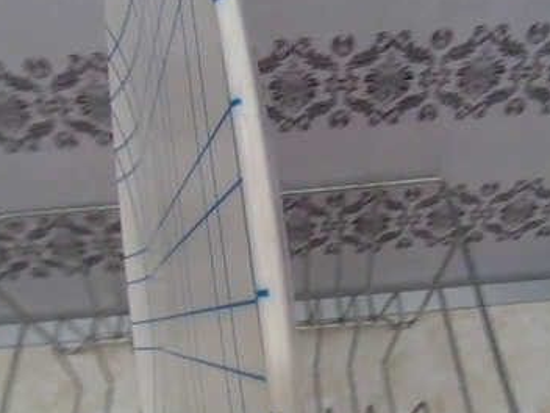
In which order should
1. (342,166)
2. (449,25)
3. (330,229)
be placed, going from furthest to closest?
1. (330,229)
2. (342,166)
3. (449,25)

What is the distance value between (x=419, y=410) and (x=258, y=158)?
1.394 ft

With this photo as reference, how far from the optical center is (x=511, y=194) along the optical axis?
0.471 m

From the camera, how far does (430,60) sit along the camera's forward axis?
37.9 centimetres

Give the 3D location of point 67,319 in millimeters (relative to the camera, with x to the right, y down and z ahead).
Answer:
(-175, 96, 517)

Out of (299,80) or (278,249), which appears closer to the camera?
(278,249)

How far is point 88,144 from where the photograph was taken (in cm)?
40.7

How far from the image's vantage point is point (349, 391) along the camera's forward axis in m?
0.463

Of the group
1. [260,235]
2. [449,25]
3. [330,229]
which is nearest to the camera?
[260,235]

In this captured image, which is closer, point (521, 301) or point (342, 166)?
point (342, 166)

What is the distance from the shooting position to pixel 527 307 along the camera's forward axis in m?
0.506

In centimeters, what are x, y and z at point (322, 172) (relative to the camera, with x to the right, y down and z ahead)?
(3.4, -2.4, 44.0)

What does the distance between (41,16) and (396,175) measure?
0.254 meters

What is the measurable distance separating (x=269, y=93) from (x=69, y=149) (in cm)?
13.7

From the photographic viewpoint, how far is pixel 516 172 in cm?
45.4

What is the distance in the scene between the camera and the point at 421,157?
1.433ft

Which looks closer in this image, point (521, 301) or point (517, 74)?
point (517, 74)

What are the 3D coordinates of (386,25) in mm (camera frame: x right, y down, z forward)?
(65, -104, 359)

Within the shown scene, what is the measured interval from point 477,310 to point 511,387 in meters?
0.071

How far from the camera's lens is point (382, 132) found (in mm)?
417

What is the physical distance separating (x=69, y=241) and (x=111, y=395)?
0.401ft

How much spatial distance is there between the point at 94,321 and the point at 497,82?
363 millimetres

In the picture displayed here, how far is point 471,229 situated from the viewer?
496 millimetres
